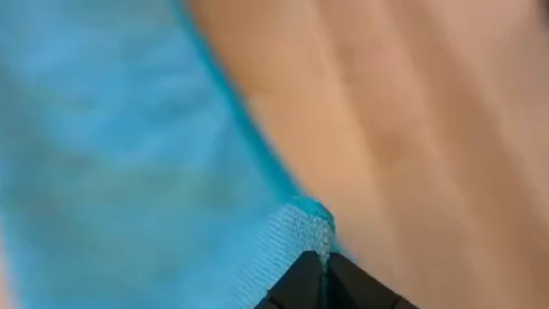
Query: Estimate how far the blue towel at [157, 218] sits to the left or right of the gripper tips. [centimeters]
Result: Left 8.0 centimeters
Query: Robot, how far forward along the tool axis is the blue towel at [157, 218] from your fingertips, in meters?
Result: Approximately 0.080 meters
